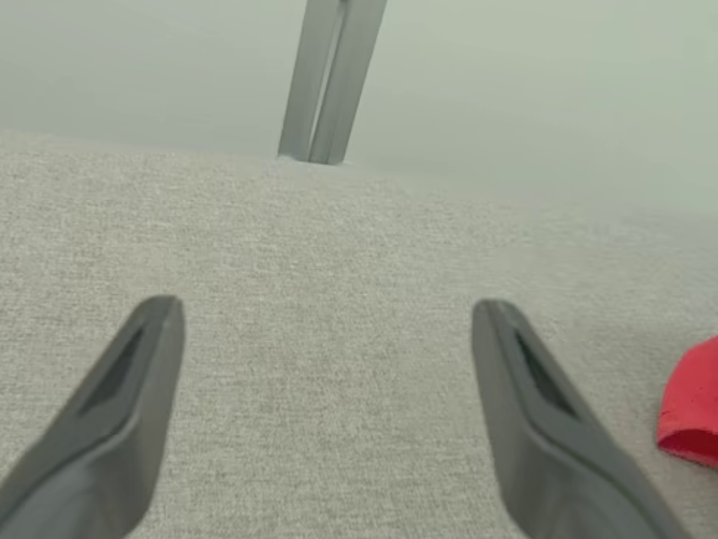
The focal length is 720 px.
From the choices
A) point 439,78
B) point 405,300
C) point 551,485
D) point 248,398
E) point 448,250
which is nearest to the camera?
point 551,485

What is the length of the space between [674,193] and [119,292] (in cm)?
81.5

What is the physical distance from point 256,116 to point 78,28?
0.624 feet

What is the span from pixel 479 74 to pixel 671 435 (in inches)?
22.18

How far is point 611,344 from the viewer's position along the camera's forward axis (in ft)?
1.122

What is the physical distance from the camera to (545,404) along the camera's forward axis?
0.281 ft

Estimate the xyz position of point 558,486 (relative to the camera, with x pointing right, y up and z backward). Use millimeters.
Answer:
(21, -23, -78)

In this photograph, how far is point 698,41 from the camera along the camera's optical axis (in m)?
0.815

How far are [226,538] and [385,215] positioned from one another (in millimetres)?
238

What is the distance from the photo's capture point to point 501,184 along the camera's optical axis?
0.855 meters

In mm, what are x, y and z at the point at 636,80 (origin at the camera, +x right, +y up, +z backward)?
(309, 212, -823)

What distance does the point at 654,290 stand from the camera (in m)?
0.407

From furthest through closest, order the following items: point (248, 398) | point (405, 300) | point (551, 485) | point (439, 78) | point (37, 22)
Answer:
point (439, 78) → point (37, 22) → point (405, 300) → point (248, 398) → point (551, 485)

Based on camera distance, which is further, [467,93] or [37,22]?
[467,93]

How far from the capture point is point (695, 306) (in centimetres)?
40.5

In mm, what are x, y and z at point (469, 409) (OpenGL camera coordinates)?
(42, -53, -277)

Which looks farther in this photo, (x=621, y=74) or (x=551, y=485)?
(x=621, y=74)

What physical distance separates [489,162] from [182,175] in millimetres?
512

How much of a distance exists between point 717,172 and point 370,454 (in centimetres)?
83.0

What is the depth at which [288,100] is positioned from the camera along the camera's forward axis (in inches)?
29.21

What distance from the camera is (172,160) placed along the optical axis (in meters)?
0.416

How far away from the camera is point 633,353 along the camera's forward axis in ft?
1.117
